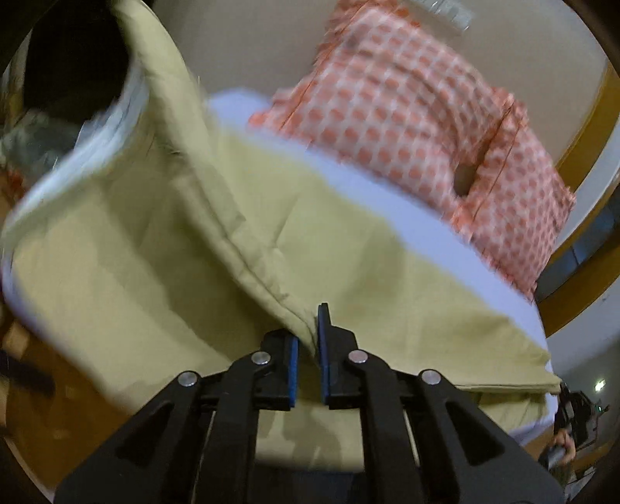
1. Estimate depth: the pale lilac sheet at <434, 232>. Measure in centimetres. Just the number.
41.0
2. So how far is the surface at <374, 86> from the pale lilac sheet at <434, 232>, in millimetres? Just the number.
306
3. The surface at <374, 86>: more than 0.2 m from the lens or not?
yes
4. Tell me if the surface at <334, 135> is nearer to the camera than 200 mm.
no
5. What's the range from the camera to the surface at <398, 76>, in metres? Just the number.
0.358
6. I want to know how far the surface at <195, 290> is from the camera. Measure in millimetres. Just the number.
126
